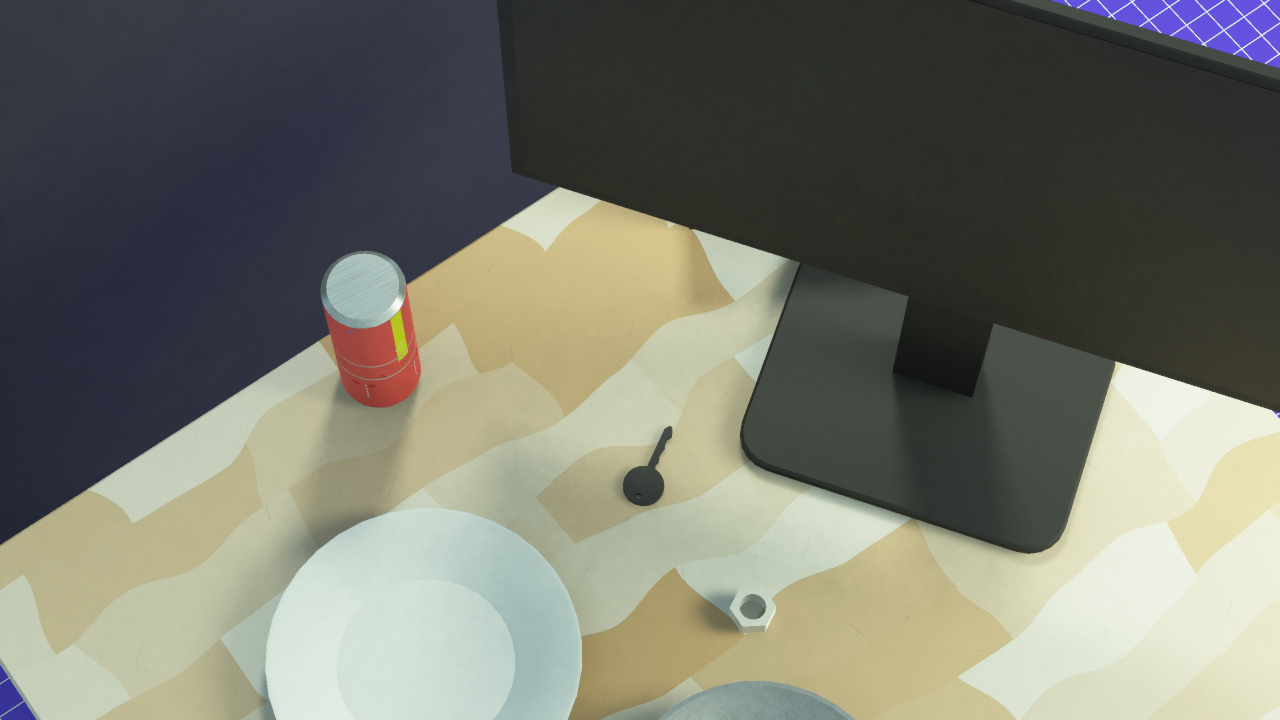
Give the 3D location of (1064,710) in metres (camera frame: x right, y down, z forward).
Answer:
(0.267, 0.220, 1.709)

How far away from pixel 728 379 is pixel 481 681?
26.2 centimetres

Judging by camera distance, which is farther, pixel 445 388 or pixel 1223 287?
pixel 445 388

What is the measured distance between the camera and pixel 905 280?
1.644 m

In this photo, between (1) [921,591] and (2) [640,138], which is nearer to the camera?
(2) [640,138]

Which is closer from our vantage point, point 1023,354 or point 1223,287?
point 1223,287

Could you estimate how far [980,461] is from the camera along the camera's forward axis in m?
1.766

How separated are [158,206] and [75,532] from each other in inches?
18.86

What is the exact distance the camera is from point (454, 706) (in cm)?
170.5

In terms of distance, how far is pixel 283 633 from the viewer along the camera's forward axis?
67.32 inches

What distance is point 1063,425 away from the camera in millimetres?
1777

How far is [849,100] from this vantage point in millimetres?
1476

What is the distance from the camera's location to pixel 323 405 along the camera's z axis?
179.3 cm

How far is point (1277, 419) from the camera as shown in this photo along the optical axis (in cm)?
178.9

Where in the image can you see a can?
(371, 328)

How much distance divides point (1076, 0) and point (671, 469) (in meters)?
1.265

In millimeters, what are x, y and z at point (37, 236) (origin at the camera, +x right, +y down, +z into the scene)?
(-464, -95, 2094)

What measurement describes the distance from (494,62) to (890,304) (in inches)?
25.26

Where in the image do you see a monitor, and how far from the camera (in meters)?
(938, 206), 1.548 meters
